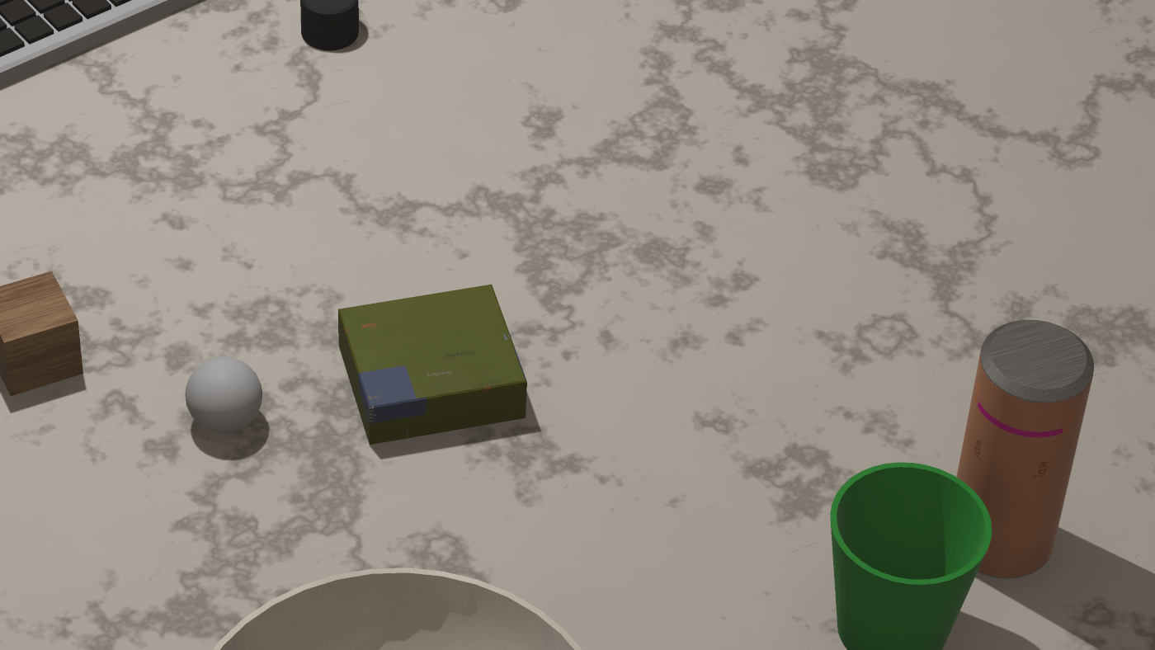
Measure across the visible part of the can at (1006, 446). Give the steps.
Physical size ≈ 5.3 cm
Edges: (964, 438), (1074, 460)
Size in pixels = sqrt((1074 - 964)^2 + (460 - 438)^2) = 112 px
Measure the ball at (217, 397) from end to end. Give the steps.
Physical size ≈ 3.8 cm
Edges: (189, 412), (257, 378)
Size in pixels = sqrt((257 - 189)^2 + (412 - 378)^2) = 76 px
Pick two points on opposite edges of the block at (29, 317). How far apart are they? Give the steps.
Physical size ≈ 5.5 cm
Edges: (19, 280), (49, 384)
Size in pixels = sqrt((49 - 19)^2 + (384 - 280)^2) = 108 px
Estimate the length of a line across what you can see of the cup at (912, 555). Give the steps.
Physical size ≈ 6.9 cm
Edges: (832, 555), (983, 555)
Size in pixels = 983 - 832 = 151 px
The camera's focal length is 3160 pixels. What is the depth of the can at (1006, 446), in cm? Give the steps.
Depth = focal length * physical size / size in pixels = 3160 * 5.3 / 112 = 149.5 cm
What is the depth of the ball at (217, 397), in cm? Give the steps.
Depth = focal length * physical size / size in pixels = 3160 * 3.8 / 76 = 158.0 cm
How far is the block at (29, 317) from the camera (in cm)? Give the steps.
Depth = focal length * physical size / size in pixels = 3160 * 5.5 / 108 = 160.9 cm
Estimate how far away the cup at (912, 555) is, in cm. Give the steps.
Depth = focal length * physical size / size in pixels = 3160 * 6.9 / 151 = 144.4 cm
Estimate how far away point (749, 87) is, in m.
1.799
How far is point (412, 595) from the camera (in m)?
1.461
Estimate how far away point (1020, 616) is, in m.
1.533
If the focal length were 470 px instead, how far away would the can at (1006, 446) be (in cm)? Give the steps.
Depth = focal length * physical size / size in pixels = 470 * 5.3 / 112 = 22.2 cm
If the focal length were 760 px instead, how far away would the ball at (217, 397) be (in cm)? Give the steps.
Depth = focal length * physical size / size in pixels = 760 * 3.8 / 76 = 38.0 cm
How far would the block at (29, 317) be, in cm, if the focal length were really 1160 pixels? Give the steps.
Depth = focal length * physical size / size in pixels = 1160 * 5.5 / 108 = 59.1 cm
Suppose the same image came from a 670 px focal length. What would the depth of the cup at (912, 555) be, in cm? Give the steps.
Depth = focal length * physical size / size in pixels = 670 * 6.9 / 151 = 30.6 cm
